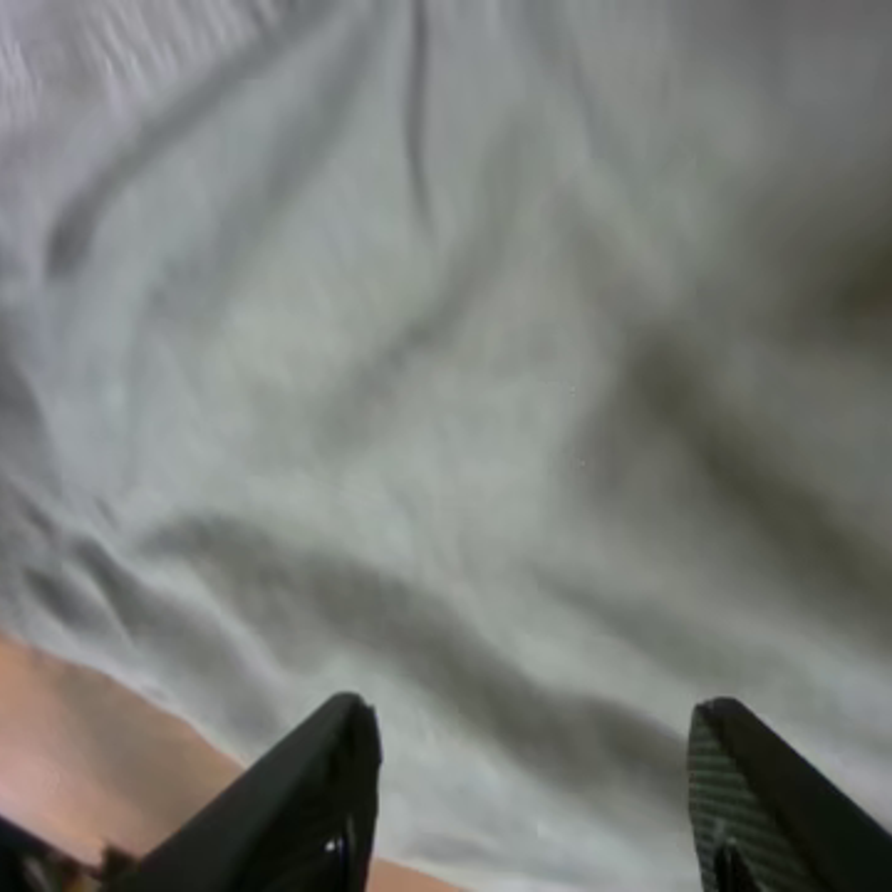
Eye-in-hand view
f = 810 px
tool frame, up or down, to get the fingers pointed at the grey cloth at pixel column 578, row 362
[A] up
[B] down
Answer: A
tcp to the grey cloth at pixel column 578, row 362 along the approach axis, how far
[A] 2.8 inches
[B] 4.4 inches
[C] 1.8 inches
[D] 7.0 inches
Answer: A
